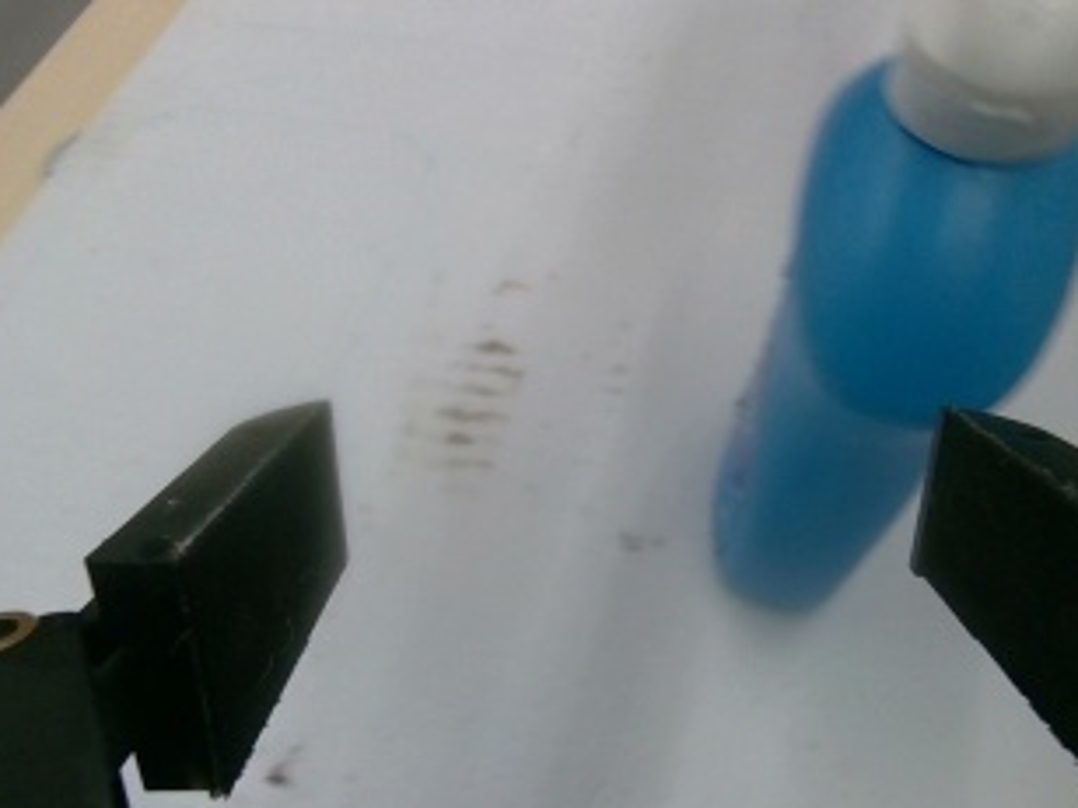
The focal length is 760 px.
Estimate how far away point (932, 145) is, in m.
0.14
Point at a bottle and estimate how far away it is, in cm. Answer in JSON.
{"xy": [946, 176], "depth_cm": 14.1}
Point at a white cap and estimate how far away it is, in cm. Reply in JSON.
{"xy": [1002, 64], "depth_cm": 12.6}
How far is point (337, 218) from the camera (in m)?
0.37
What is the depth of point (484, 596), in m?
0.28
